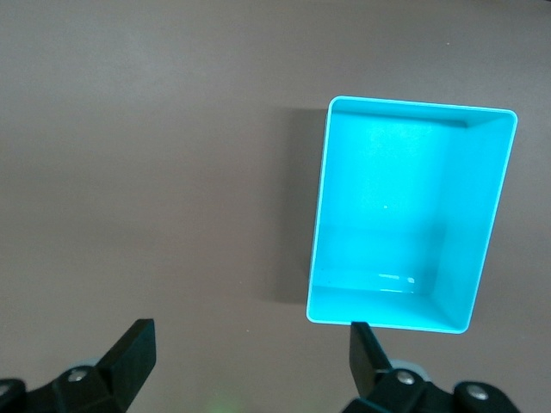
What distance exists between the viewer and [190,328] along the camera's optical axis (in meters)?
0.61

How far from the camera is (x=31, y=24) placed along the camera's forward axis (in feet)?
1.67

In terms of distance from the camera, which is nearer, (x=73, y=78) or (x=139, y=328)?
(x=139, y=328)

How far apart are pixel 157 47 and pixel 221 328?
0.49 meters

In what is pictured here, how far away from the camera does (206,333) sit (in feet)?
2.01

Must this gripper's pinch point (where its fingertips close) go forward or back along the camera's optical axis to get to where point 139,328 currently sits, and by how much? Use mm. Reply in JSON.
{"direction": "back", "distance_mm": 27}

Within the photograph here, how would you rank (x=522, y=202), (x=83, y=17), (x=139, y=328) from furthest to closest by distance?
1. (x=522, y=202)
2. (x=83, y=17)
3. (x=139, y=328)

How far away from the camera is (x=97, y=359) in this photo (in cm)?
63.0

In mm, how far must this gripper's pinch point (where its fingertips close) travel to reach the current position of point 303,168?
407

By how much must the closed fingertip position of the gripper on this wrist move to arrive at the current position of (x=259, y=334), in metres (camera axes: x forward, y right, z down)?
(0.447, -0.022, 0.173)

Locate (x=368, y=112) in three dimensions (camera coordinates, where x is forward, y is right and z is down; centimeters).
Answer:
(52.1, 14.2, -15.0)

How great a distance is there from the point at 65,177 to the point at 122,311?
10.10 inches

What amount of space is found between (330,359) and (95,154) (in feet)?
1.80

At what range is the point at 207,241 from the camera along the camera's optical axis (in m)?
0.58

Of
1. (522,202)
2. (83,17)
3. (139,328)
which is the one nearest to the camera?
(139,328)

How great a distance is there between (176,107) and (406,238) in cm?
43.9

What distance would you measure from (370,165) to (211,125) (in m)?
0.27

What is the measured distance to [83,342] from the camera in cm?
62.2

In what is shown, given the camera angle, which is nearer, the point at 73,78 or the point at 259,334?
the point at 73,78

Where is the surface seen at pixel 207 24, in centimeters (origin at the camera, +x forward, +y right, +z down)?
(50.5, -10.8, -28.0)

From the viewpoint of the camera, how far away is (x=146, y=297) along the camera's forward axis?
0.60 meters

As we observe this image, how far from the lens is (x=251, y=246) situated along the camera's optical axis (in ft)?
1.89

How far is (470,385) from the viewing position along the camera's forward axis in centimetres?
9.9

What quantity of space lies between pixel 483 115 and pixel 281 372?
546 millimetres

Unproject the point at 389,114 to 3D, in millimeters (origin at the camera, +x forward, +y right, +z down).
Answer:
(521, 176, -146)

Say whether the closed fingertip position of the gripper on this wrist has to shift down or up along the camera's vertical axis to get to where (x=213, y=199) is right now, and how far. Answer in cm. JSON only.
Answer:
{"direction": "up", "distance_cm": 7.4}
